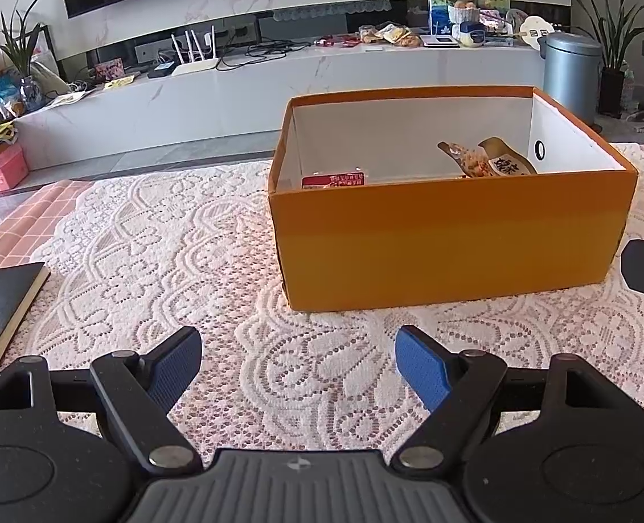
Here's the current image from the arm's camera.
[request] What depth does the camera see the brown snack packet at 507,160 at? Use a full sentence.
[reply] The brown snack packet at 507,160 sits 345 mm from the camera.
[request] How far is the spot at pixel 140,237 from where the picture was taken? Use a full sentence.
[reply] Relative to the camera, the spot at pixel 140,237 sits at a depth of 463 mm.
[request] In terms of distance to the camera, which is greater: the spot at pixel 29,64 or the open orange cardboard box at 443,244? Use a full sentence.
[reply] Between the spot at pixel 29,64 and the open orange cardboard box at 443,244, the more distant from the lens is the spot at pixel 29,64.
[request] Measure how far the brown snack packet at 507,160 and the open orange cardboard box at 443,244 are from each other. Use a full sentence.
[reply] A straight line from the brown snack packet at 507,160 to the open orange cardboard box at 443,244 would be 116 mm long.
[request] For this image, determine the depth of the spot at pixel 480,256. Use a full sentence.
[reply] The distance from the camera to the spot at pixel 480,256 is 311 mm.
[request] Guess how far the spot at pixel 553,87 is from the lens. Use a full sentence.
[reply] The scene depth at the spot at pixel 553,87 is 1420 mm.
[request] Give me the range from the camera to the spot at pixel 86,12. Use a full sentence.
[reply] From the lens, the spot at pixel 86,12 is about 1451 mm away.
